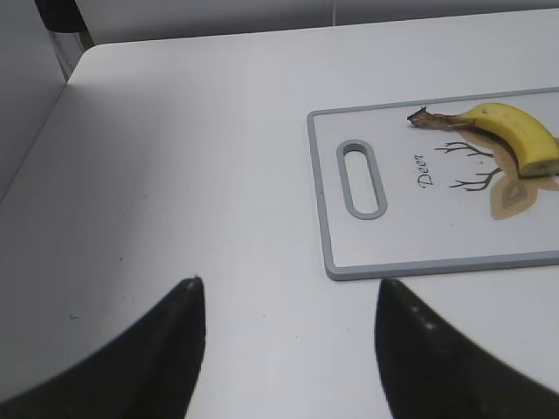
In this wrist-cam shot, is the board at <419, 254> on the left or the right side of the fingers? right
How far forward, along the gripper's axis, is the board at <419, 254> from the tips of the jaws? about 23.9cm
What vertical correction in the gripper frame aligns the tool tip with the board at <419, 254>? down: 11.0cm
